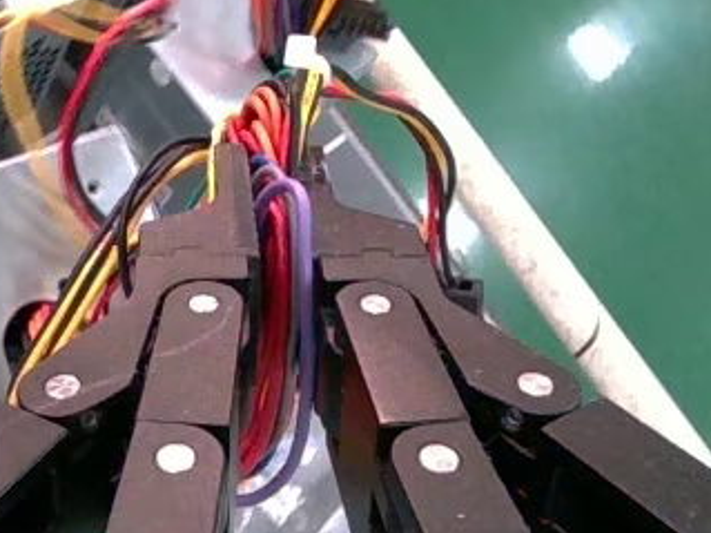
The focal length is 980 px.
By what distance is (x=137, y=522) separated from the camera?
8.1 cm

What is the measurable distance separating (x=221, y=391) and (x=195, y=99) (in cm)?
24.2

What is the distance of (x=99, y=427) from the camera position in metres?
0.098

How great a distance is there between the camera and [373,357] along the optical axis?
10.8 cm

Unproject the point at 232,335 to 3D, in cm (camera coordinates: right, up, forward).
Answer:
(-1.4, -0.8, 10.9)

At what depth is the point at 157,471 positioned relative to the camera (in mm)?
87

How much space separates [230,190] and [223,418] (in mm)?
56

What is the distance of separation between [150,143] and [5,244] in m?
0.078

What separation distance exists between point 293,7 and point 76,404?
24.8 cm

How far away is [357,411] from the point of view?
0.109m

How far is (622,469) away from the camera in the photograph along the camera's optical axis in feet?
0.311

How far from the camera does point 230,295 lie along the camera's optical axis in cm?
11.7

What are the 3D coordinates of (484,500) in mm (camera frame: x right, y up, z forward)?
(11, -20, 88)

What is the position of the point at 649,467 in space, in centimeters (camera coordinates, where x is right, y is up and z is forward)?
(2.6, -1.8, 9.6)

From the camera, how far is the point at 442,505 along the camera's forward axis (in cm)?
8.8

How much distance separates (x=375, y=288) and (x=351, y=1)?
24.3cm

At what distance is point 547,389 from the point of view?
0.106 m
